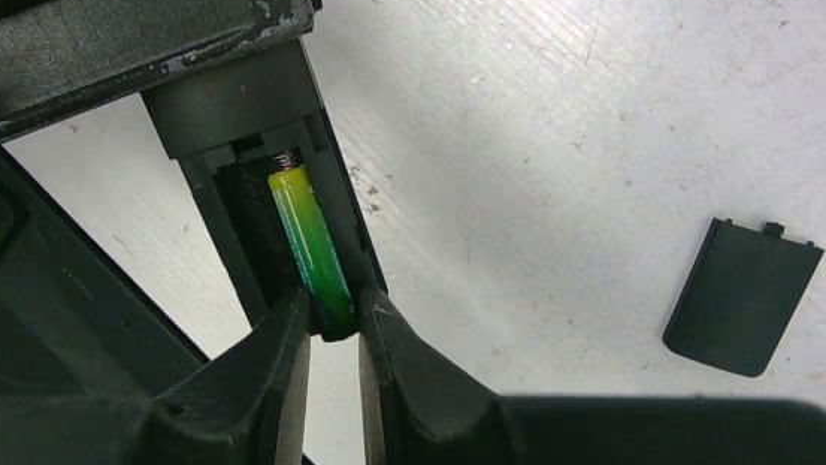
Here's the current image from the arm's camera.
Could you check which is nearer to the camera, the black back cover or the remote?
remote

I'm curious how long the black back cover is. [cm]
6.0

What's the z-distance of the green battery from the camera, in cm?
14.1

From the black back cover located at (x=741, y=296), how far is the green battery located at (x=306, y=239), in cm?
18.3

